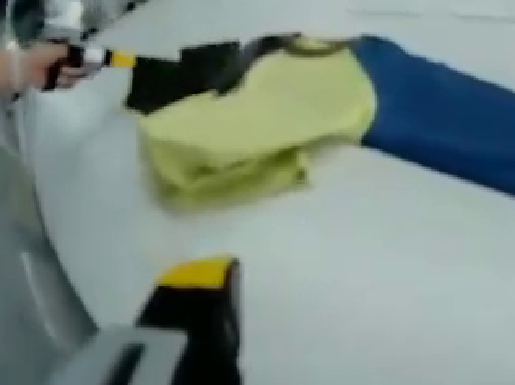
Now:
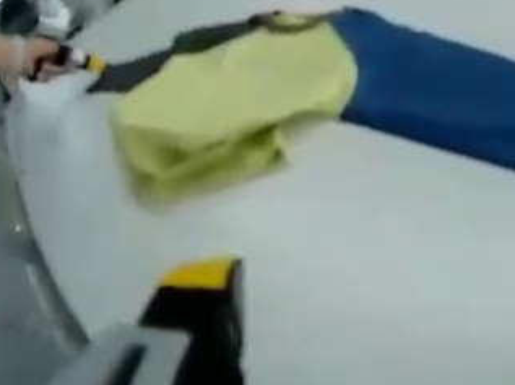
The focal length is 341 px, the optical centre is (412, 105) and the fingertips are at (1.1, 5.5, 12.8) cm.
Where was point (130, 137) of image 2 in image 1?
[159, 149]
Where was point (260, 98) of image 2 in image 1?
[284, 121]
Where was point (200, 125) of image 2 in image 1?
[227, 144]
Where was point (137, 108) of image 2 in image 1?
[165, 122]
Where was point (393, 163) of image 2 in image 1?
[410, 188]
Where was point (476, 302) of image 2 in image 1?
[484, 320]
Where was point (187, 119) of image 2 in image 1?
[215, 136]
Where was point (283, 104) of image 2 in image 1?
[307, 129]
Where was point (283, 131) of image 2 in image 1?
[306, 153]
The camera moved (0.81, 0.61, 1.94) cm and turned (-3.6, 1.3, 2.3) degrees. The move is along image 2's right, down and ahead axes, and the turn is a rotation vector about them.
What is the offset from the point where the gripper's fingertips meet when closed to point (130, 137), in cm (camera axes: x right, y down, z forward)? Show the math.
In image 1: (159, 149)
Lens distortion: too large to triangulate
Depth by eye ~ 20.3 cm
Right of the camera ~ -22.5 cm
Down from the camera ~ 2.5 cm
From the fingertips = (right, down, depth) - fingertips = (-22.5, 2.5, 20.3) - (1.1, 5.5, 12.8) = (-23.6, -3.0, 7.5) cm
Between the fingers? no
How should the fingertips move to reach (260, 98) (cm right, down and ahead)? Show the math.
In image 1: (284, 121)
Lens distortion: too large to triangulate
Depth by eye ~ 30.2 cm
Right of the camera ~ -14.4 cm
Down from the camera ~ -0.7 cm
From the fingertips = (right, down, depth) - fingertips = (-14.4, -0.7, 30.2) - (1.1, 5.5, 12.8) = (-15.5, -6.2, 17.4) cm
Between the fingers? no
